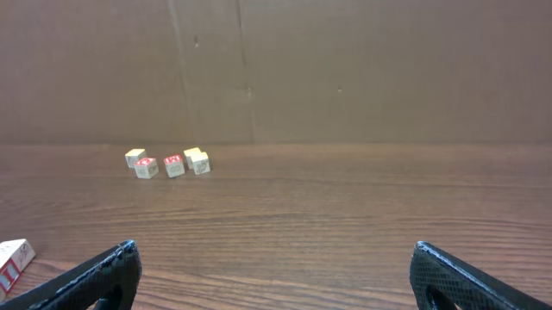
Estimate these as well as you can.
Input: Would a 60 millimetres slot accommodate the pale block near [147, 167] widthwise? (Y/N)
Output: Y
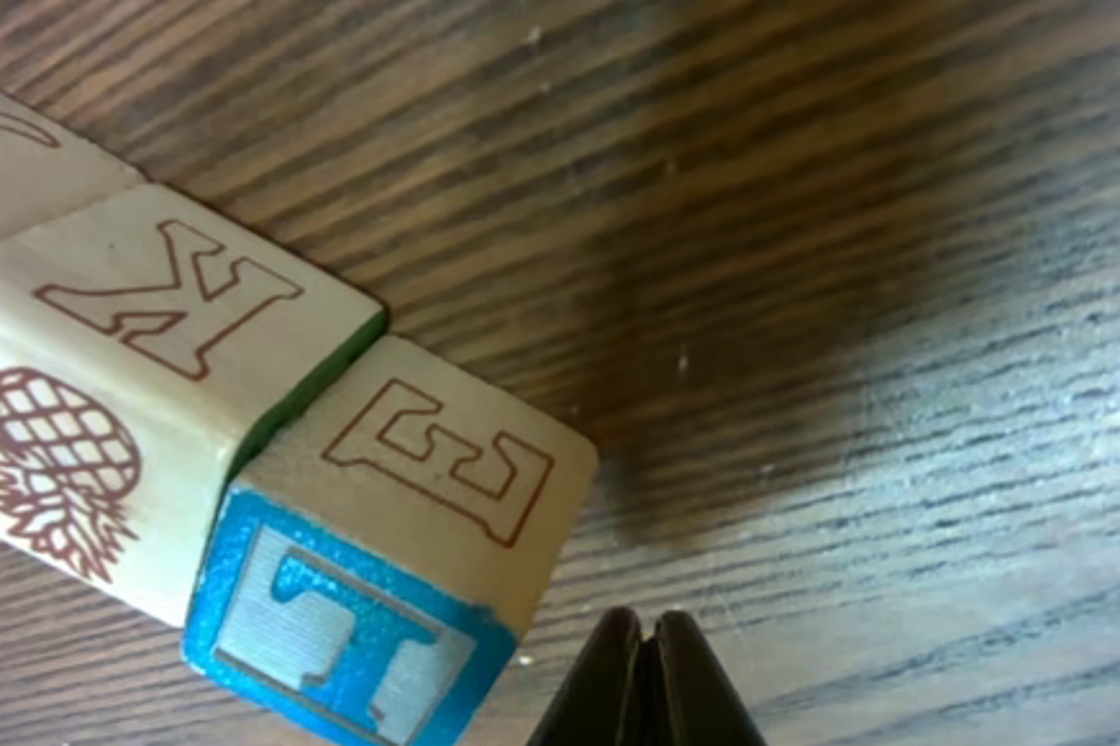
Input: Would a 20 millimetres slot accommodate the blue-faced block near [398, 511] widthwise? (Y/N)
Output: N
